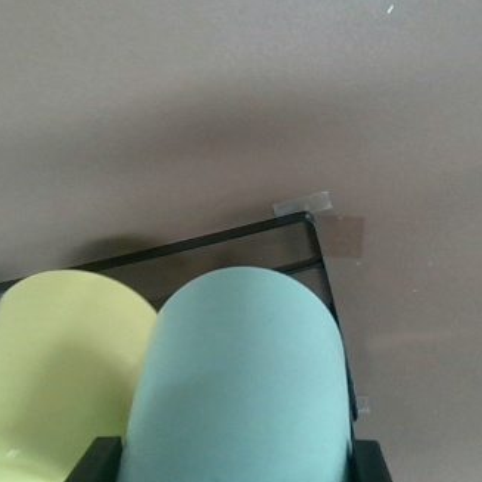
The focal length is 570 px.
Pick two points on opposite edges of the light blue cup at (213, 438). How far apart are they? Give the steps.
Physical span ≈ 5.7 cm
Edges: (127, 438), (348, 438)
Span in pixels = 348 - 127 = 221 px
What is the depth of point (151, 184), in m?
0.30
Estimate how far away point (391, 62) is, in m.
0.28
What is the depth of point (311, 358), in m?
0.16
